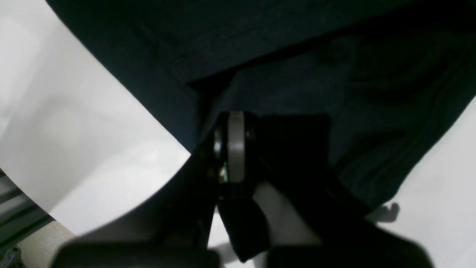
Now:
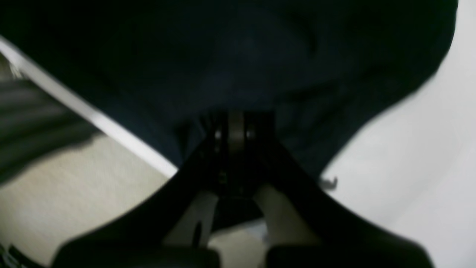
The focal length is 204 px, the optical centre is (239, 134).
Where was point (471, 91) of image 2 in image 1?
out of view
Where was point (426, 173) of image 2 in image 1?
out of view
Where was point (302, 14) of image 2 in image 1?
[273, 122]
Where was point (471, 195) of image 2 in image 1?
out of view
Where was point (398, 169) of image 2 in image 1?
out of view
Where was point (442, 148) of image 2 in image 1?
out of view
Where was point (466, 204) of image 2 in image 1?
out of view
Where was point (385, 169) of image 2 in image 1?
out of view
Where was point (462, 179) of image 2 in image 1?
out of view
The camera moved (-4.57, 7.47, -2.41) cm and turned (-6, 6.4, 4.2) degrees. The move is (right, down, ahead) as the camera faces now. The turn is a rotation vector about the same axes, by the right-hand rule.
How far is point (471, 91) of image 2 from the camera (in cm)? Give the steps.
In image 1: out of view, so can't triangulate
Depth ≈ 20.1 cm
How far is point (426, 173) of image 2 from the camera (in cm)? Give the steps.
In image 1: out of view, so can't triangulate
Depth ≈ 23.4 cm
